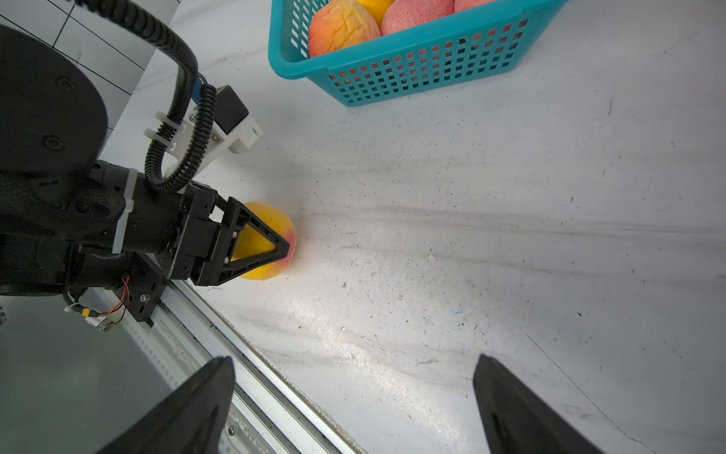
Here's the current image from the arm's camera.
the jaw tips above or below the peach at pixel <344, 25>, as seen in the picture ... below
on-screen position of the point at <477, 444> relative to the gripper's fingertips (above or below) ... below
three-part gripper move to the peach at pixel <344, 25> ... left by 1.2 cm, up by 13.6 cm, forward by 21.4 cm
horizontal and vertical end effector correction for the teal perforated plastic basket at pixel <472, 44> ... right by 9.7 cm, up by 12.1 cm
